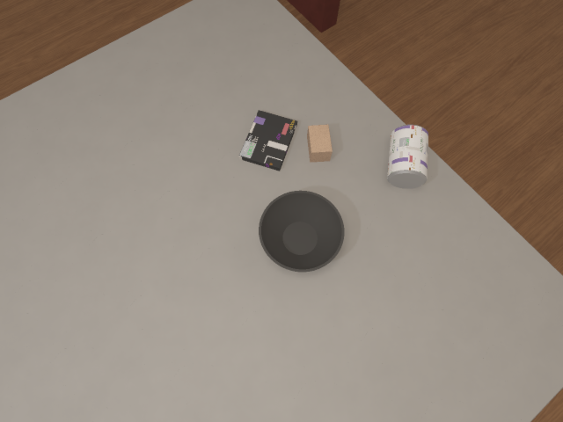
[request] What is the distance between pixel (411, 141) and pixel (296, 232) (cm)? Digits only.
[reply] 28.3
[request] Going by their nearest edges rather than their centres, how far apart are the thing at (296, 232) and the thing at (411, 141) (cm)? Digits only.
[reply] 13.3
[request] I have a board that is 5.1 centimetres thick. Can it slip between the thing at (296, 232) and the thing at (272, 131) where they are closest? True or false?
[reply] true
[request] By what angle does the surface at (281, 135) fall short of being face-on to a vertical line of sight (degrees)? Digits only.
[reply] 0
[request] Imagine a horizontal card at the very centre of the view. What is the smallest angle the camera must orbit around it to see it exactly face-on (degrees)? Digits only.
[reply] 21
